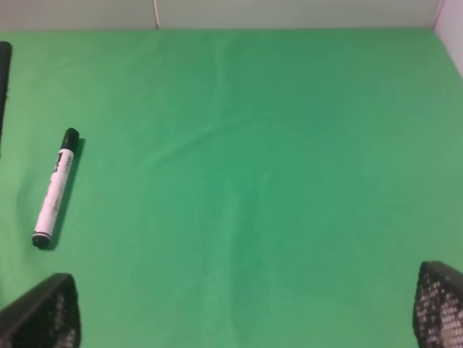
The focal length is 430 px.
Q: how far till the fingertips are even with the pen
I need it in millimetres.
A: 298
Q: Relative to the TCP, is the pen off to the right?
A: no
